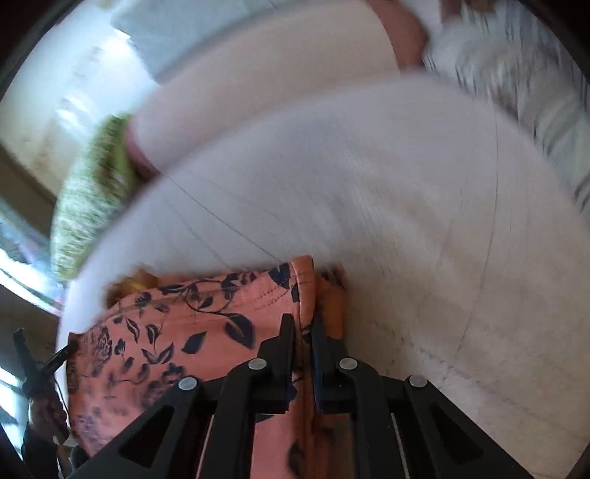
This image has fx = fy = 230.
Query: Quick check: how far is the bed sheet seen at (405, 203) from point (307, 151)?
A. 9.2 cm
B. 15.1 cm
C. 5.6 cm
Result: B.
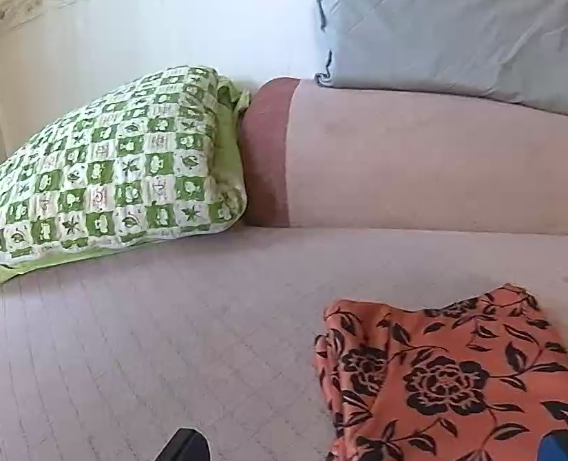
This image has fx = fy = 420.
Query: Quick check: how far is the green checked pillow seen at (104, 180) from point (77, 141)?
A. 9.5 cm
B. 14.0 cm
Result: A.
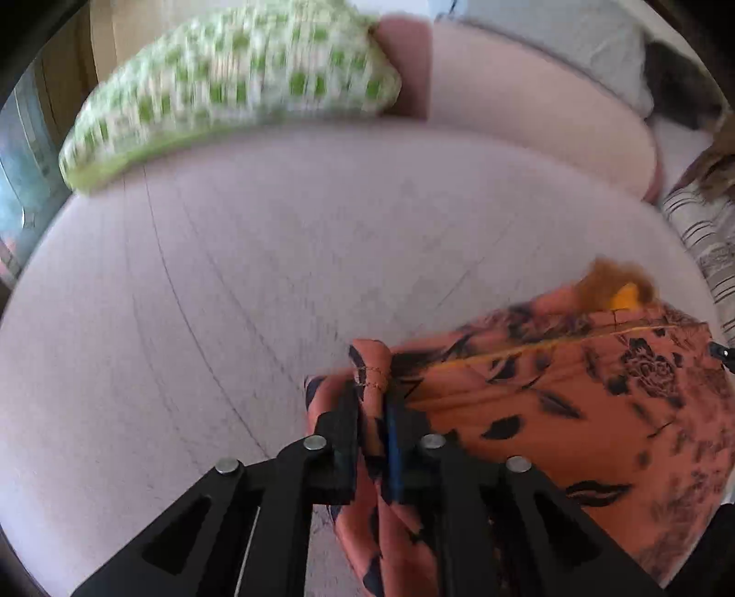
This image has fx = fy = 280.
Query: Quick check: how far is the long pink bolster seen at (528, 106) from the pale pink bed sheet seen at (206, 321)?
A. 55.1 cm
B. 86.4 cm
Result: A.
